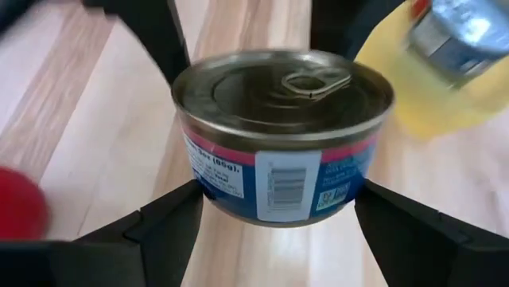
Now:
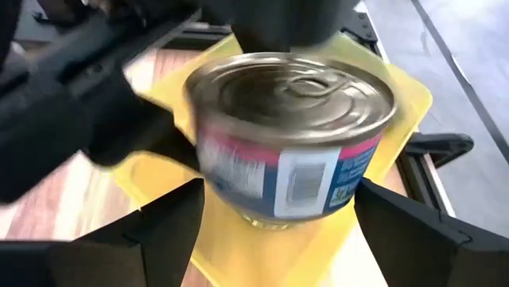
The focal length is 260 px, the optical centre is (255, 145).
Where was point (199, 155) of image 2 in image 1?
moved
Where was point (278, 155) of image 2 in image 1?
moved
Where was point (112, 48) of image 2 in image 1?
moved
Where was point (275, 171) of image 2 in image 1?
moved
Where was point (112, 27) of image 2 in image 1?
moved
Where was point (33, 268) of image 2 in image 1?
on the gripper
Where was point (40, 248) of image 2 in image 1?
on the gripper
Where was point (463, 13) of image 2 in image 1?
out of view
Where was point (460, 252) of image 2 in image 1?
on the gripper
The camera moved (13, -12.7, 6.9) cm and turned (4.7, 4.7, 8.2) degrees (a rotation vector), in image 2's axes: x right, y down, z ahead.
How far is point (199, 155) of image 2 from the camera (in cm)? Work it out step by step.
In image 1: it moved, so can't triangulate
Depth by eye ≈ 9.6 cm
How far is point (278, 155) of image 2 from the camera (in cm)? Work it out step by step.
In image 1: it moved, so can't triangulate
Depth by eye ≈ 7.8 cm
